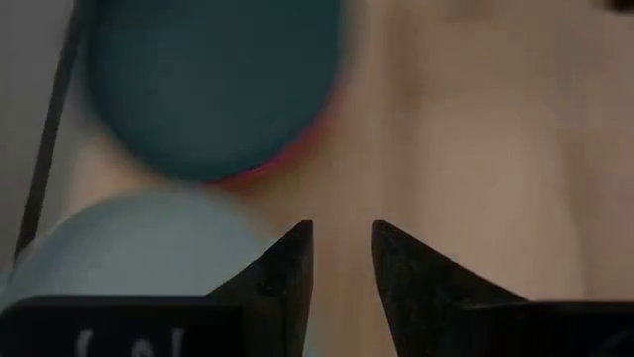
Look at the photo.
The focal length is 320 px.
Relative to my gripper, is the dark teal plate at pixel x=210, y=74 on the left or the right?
Left.

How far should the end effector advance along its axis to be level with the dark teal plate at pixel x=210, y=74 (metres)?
About 0.139 metres.

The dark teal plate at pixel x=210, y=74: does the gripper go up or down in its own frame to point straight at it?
Up.

